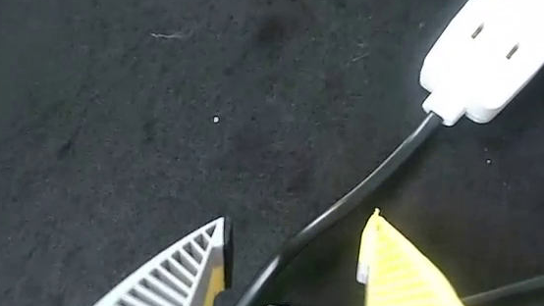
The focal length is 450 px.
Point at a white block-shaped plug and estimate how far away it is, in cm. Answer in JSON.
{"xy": [515, 22], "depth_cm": 13.8}
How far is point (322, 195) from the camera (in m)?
0.159
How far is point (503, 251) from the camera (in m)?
0.141
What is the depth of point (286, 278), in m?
0.154
